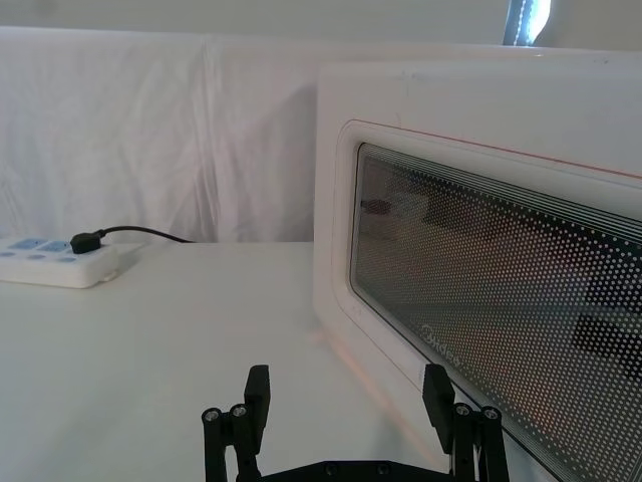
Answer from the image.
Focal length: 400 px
The z-distance from the camera to pixel 236,83 is 60cm.
Pixel 186,225 has a depth from the camera of 68cm.
As far as I can tell, the white power strip seen at 55,263 is 46cm from the camera.
